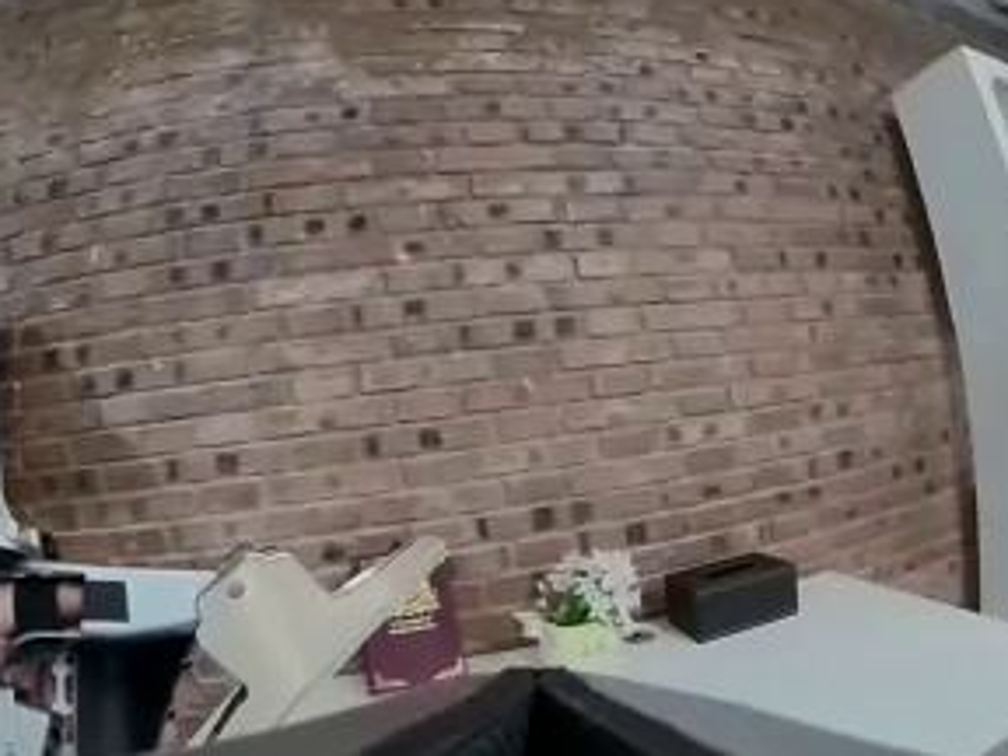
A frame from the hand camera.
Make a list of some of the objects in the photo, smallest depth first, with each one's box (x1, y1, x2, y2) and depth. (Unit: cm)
- potted white flower: [518, 553, 640, 668], 78.4 cm
- maroon passport: [360, 564, 466, 693], 79.5 cm
- black tissue box: [668, 553, 798, 644], 83.0 cm

